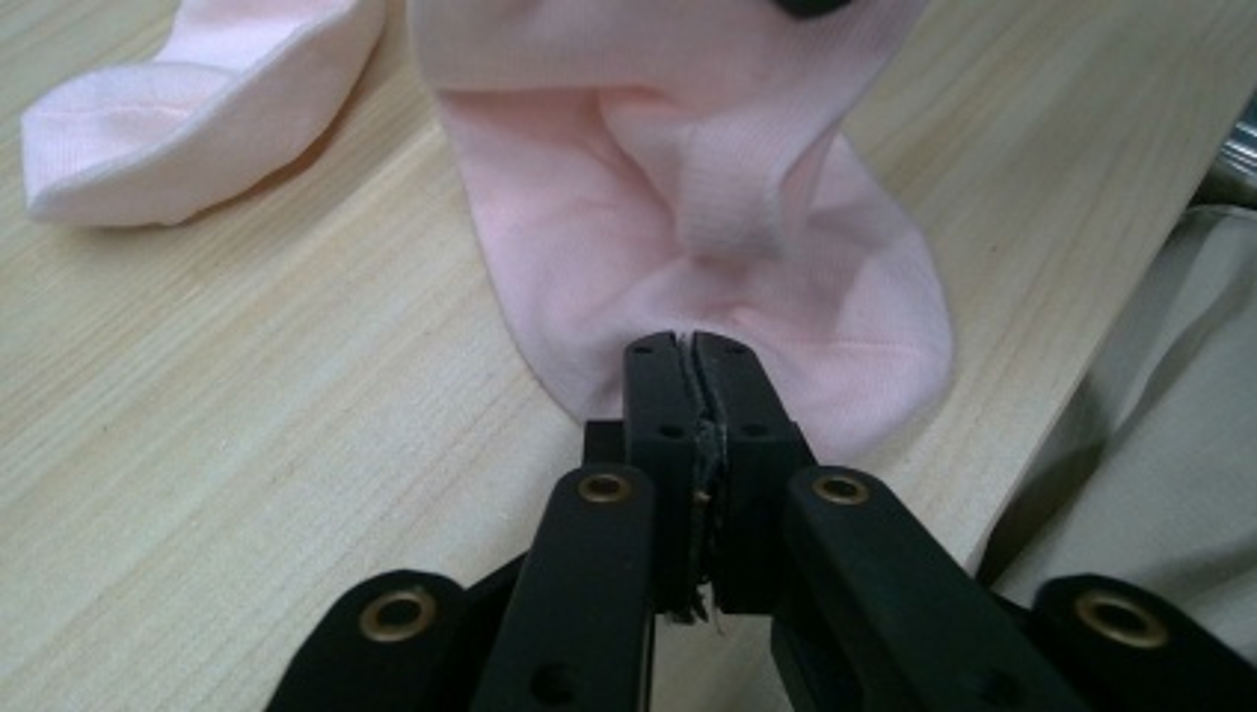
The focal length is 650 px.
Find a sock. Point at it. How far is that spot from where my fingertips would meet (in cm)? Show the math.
Where the fingertips would meet: pixel (683, 399), depth ≈ 11.4 cm
Sock: pixel (674, 179), depth ≈ 9.1 cm
Forward = object depth − fingertip depth = 9.1 − 11.4 = -2.3 cm
Right of the fingertips ≈ -0.3 cm
Down from the fingertips ≈ -3.2 cm
Straight-line distance = √(forward² + right² + down²) = √((-2.3)² + (-0.3)² + (-3.2)²) = 4.0 cm
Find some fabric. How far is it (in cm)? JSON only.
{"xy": [1136, 499], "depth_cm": 14.4}
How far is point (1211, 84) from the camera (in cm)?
14.5
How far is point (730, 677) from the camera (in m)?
0.099
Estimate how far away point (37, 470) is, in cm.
11.9
